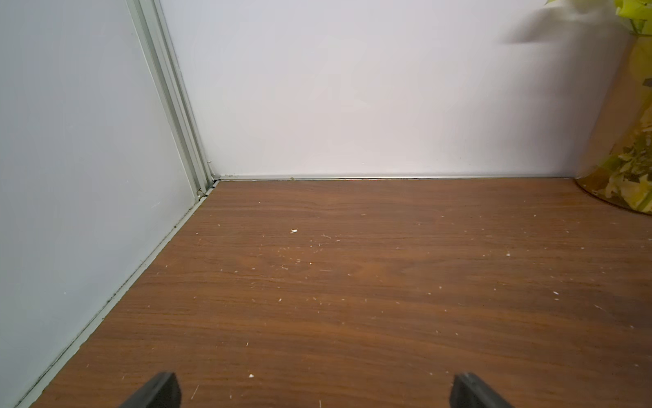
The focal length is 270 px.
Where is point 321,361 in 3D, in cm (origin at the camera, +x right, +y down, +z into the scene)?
(-0.3, 11.5, 20.8)

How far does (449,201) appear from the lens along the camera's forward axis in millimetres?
389

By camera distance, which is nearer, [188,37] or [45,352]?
[45,352]

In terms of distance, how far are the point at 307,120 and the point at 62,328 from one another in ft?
1.301

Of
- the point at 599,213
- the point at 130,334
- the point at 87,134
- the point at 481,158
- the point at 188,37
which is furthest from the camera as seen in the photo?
the point at 481,158

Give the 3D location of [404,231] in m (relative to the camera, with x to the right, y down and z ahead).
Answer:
(0.095, 0.033, 0.337)

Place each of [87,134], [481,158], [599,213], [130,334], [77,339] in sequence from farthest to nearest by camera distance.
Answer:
[481,158] > [599,213] > [87,134] > [77,339] > [130,334]

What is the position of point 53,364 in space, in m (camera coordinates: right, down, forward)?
(-0.265, 0.145, 0.247)

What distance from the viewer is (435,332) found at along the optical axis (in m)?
0.225

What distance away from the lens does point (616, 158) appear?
14.02 inches

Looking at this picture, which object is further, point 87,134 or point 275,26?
point 275,26

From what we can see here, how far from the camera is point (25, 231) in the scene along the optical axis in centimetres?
23.7

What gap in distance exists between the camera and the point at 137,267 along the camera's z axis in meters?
0.355

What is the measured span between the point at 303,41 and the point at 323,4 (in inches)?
1.92

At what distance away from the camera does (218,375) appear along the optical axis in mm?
201

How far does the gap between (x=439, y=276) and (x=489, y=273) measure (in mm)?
51

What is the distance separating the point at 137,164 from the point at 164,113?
0.291 ft

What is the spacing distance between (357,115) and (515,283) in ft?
0.998

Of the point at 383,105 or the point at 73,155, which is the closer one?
the point at 73,155

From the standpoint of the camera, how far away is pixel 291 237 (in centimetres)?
33.8

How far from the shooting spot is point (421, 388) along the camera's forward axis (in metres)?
0.189

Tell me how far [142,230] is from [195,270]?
0.431 ft

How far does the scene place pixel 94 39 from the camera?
31.3cm
